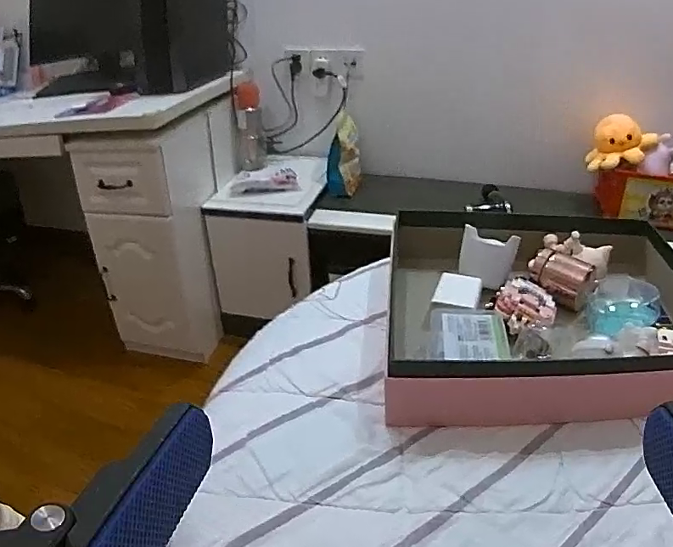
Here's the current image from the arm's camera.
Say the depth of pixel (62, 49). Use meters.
Around 1.48 m.
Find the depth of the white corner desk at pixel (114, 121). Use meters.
Around 1.14 m.
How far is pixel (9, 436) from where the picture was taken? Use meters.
Around 1.21 m.
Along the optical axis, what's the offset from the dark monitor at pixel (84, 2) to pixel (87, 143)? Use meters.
Around -0.21 m.
